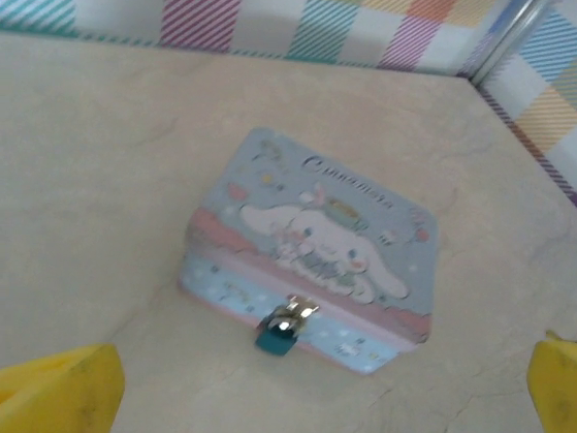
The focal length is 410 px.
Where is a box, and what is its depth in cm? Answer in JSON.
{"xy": [305, 250], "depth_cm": 27.1}
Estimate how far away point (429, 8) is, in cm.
63.1
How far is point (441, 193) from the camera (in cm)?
50.7
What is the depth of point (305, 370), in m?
0.300
